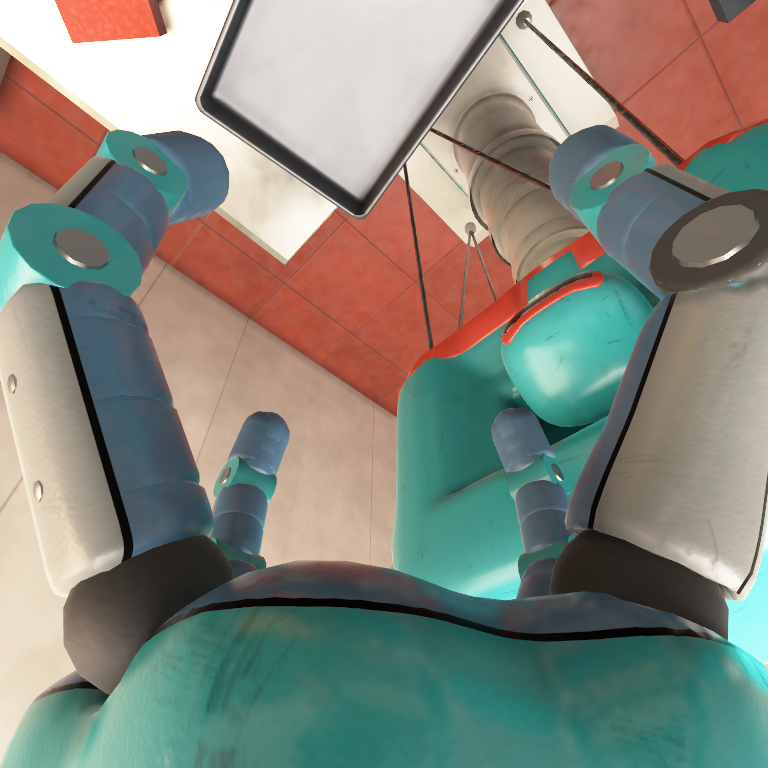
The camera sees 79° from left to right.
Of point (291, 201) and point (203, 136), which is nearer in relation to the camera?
point (203, 136)

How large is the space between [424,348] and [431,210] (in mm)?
515

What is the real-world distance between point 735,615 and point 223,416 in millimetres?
1224

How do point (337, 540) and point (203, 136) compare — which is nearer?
point (203, 136)

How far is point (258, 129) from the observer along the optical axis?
1.380 ft

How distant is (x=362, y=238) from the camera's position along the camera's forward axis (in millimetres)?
1415

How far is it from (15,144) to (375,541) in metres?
1.50

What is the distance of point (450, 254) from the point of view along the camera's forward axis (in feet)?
4.76

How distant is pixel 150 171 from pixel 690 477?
0.282 feet

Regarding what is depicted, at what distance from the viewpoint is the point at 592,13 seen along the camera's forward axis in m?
1.04

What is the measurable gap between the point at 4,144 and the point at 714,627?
1.71 metres

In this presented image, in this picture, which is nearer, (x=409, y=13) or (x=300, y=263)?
(x=409, y=13)

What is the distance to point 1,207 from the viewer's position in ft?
3.80

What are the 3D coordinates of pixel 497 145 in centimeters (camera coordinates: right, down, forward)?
(18.2, -38.3, 74.9)

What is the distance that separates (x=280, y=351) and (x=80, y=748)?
164.8cm

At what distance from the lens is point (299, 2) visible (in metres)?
0.36

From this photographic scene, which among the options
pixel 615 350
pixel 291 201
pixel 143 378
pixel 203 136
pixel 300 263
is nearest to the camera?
pixel 143 378

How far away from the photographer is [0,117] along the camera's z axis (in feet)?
3.90

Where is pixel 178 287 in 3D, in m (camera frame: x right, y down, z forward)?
(-0.640, -0.300, 1.452)

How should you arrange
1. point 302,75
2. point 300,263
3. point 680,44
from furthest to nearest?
point 300,263
point 680,44
point 302,75

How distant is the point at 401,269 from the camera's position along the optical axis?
1.49 m

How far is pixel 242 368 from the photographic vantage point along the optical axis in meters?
1.46

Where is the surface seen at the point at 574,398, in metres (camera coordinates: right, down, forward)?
(0.135, 0.010, 0.330)
